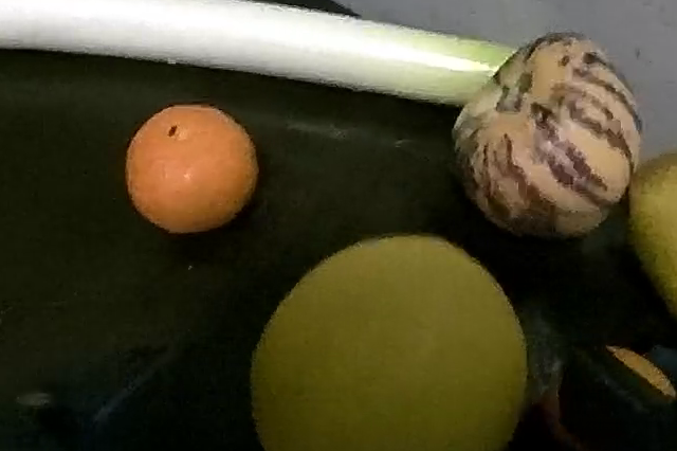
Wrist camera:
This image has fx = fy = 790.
**Question:** Seen from the reverse side of a transparent slide of this photo, which side of the leek is the striped melon on: right or left?
**Answer:** left

**Question:** If you edit the photo so the round yellow fruit at (388, 377) and the leek trade places, would the leek then be on the left or right of the round yellow fruit at (388, 377)?
**Answer:** right

**Question:** Which way should the striped melon be pushed to move it toward the middle of the photo, left or right?
**Answer:** left

**Question:** A scan reads the image's pixels row by row starting from the bottom. Which does it reach first, the round yellow fruit at (388, 377) or the leek?
**Answer:** the round yellow fruit

**Question:** Is the sign of range_to(the round yellow fruit at (388, 377)) minus range_to(the leek) positive or negative?
**Answer:** negative

